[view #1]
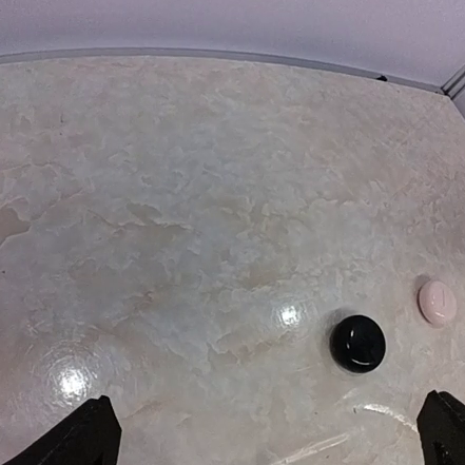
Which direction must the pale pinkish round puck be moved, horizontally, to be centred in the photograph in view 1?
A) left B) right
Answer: A)
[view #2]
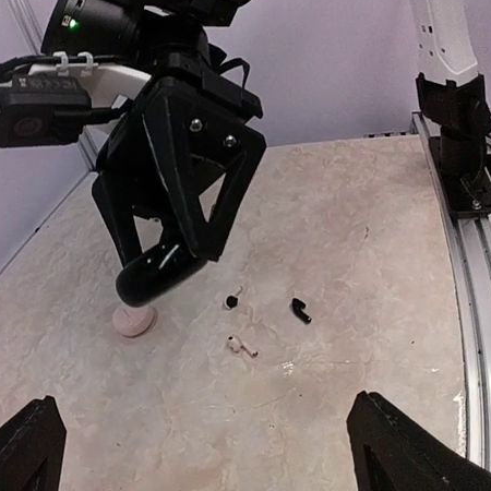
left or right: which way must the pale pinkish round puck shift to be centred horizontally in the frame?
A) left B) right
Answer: B)
